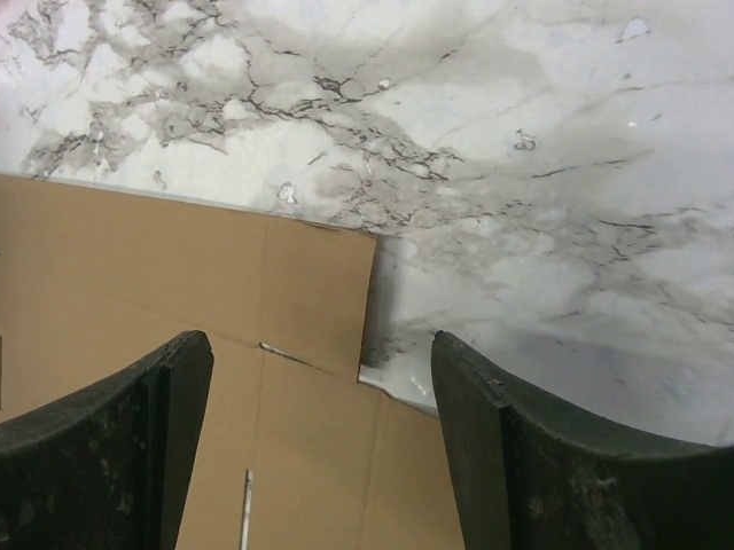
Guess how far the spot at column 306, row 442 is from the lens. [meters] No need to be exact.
That's 0.21 meters.
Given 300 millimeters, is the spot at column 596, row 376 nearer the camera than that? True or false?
true
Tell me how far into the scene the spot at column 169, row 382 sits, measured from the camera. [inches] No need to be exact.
4 inches from the camera.
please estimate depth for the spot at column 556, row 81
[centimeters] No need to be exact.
16 centimeters.
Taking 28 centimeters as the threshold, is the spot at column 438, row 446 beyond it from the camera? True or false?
false
